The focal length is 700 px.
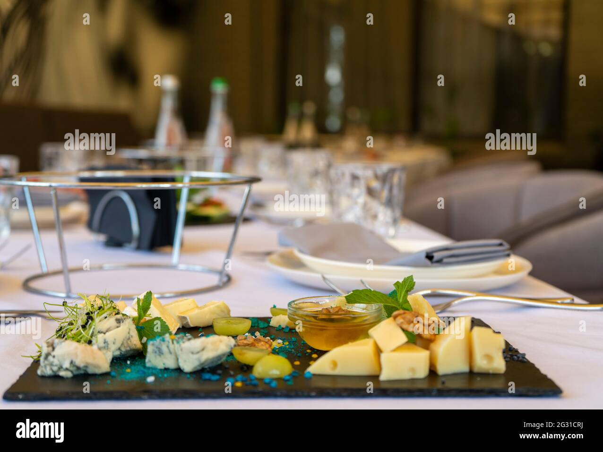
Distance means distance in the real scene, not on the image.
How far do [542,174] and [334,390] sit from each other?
2.24m

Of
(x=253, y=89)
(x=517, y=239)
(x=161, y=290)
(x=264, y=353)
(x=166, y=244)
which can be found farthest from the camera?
(x=253, y=89)

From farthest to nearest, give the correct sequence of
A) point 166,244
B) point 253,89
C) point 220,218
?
point 253,89 → point 220,218 → point 166,244

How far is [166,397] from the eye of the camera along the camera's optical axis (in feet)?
1.51

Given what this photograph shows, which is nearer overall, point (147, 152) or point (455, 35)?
point (147, 152)

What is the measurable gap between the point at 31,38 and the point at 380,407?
3.93m

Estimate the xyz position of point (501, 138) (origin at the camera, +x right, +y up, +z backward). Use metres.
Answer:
(2.51, 1.10, -8.80)

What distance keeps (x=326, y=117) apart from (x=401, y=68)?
1180 mm

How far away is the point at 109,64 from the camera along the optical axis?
5.50 metres

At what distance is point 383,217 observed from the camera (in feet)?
4.20

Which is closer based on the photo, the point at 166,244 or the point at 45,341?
the point at 45,341

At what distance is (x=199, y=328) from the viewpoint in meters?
0.62

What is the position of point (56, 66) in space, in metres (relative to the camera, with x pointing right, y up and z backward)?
(-1.60, 1.04, -4.58)

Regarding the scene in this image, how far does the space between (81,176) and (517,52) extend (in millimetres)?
8522

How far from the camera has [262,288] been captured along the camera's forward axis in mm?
868

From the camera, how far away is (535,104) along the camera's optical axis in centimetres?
871

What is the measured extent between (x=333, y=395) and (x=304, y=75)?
899cm

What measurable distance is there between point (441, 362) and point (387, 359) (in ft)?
0.13

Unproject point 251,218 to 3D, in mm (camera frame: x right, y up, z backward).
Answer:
(-114, 16, -1591)

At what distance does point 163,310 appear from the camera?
1.93ft

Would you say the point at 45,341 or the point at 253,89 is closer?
the point at 45,341

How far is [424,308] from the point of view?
22.8 inches
